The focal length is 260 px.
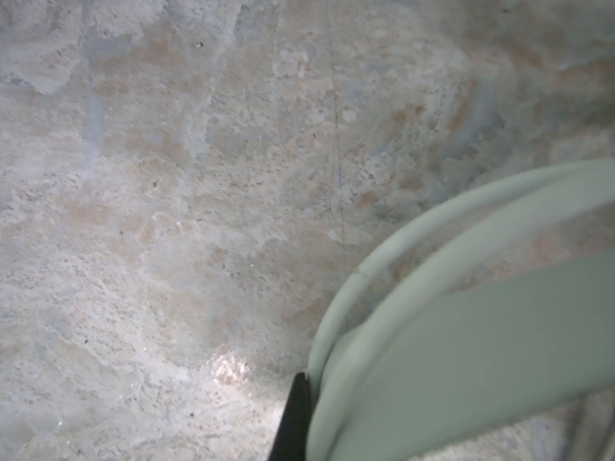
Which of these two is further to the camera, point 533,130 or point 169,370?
point 169,370

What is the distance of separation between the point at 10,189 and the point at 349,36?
169 millimetres

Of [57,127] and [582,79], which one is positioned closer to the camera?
[582,79]

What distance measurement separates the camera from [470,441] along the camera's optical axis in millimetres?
100

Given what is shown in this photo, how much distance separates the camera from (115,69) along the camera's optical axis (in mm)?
120

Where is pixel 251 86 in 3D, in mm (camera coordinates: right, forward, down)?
(-23, 111, -56)

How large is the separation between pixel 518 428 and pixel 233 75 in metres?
0.173

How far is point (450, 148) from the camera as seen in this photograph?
10.0 centimetres

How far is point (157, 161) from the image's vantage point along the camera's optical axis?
0.385 ft

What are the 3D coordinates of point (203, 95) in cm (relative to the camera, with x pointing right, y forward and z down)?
(-4.5, 11.4, -5.4)

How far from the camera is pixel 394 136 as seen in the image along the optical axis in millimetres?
103

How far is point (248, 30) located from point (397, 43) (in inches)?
2.40

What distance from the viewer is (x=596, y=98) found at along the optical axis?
93 mm

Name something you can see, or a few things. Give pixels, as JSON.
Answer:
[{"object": "pale cable", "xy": [347, 287]}]

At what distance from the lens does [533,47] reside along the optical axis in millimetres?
96

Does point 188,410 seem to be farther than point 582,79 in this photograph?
Yes

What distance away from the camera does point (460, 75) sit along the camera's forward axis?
10.0 cm

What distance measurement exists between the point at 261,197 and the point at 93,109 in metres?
0.087
